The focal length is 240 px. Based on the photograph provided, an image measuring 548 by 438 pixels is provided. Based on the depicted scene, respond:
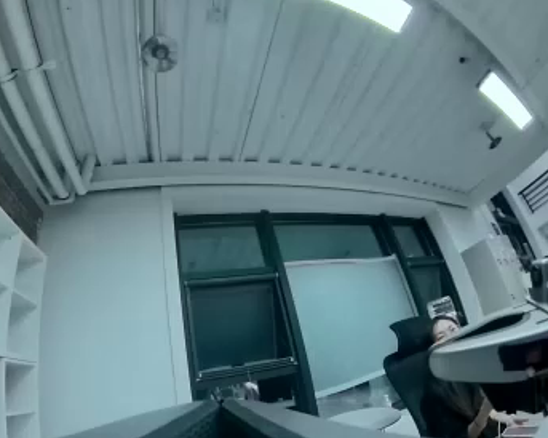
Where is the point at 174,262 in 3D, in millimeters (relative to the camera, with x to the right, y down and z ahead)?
(-690, 289, 1573)

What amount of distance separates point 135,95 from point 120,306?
1.449 m

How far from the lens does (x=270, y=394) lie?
1.579m

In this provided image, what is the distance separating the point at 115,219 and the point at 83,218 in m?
0.267

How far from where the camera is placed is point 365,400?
1.791 metres

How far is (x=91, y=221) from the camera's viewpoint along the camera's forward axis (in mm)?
1539

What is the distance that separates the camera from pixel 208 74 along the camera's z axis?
1568 mm

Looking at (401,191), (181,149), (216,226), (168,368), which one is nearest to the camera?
(168,368)

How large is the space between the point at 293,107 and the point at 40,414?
279.3cm

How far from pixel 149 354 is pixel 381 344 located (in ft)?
6.921

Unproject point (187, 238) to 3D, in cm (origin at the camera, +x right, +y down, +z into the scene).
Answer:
(-79.3, 16.4, 214.4)

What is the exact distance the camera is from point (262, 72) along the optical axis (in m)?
1.678

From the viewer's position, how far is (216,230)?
231.1 cm

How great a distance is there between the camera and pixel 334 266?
246.5 cm

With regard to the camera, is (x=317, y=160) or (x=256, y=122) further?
(x=317, y=160)

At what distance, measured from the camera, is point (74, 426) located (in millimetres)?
711

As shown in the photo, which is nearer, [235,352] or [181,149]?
[235,352]

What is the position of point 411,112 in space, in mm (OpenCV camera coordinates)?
(1306, -1045, 2260)

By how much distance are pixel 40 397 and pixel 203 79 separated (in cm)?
231.7

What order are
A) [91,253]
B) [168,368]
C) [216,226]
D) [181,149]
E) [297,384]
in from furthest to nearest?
[216,226], [181,149], [297,384], [91,253], [168,368]

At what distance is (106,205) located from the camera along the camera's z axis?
166.4cm

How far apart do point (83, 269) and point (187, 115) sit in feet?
4.436
